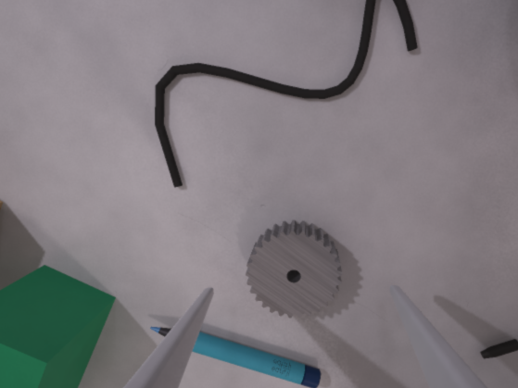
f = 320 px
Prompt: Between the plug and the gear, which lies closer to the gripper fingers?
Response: gear

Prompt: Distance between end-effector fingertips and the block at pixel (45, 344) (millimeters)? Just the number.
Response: 130

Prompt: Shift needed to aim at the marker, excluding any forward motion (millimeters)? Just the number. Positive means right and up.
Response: [-30, -70]

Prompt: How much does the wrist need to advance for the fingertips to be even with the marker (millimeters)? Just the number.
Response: 34

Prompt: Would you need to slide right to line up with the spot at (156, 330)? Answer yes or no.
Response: no

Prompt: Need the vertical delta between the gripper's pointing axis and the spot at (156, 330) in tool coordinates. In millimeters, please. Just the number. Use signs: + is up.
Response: -52

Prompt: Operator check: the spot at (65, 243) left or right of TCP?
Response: left

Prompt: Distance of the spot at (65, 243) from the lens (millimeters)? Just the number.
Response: 198

